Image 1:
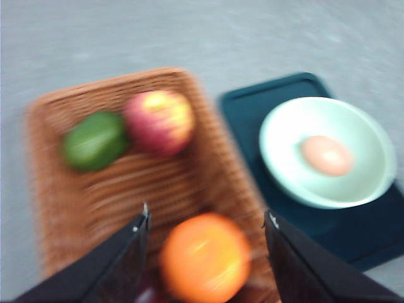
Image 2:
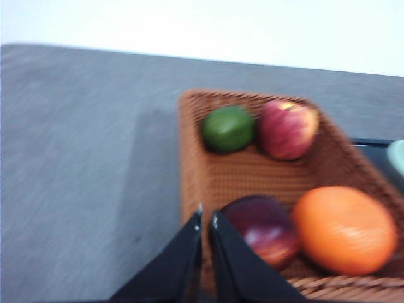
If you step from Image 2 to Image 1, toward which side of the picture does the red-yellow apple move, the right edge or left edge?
left edge
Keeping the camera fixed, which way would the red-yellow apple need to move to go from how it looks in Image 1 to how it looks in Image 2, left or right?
right
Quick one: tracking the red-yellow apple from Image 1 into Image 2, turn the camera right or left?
right
